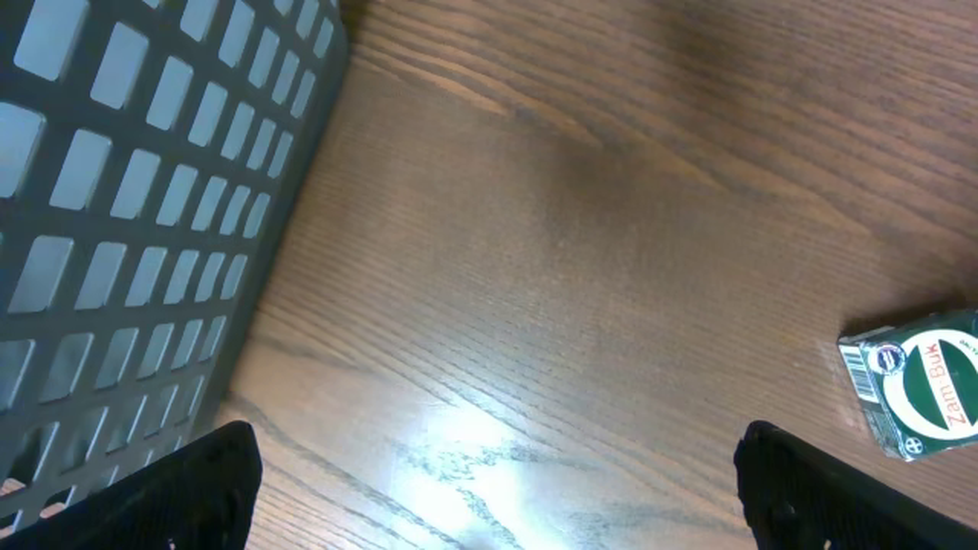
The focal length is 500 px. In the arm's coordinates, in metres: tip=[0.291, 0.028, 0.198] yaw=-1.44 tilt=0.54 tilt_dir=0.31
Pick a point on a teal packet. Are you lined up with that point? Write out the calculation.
Teal packet: at (911, 361)
Going straight down, the gripper lands at: (526, 359)
Error right in the image ≈ 0.198 m
Error up in the image ≈ 0.004 m
Image right, in the arm's axes = (cos(yaw), sin(yaw)) = (cos(-1.44), sin(-1.44)) = (0.130, -0.991)
Image up, in the arm's axes = (-sin(yaw), cos(yaw)) = (0.991, 0.130)
Move = error right × image right + error up × image up = 0.198 × (0.130, -0.991) + 0.004 × (0.991, 0.130) = (0.030, -0.196) m
New position = tip + move = (0.291, 0.028) + (0.030, -0.196) = (0.321, -0.168) m
Length of the move = √(0.030² + (-0.196)²) = 0.198 m
Lined up (within 0.02 m)? 0.198 ≥ 0.02, so no
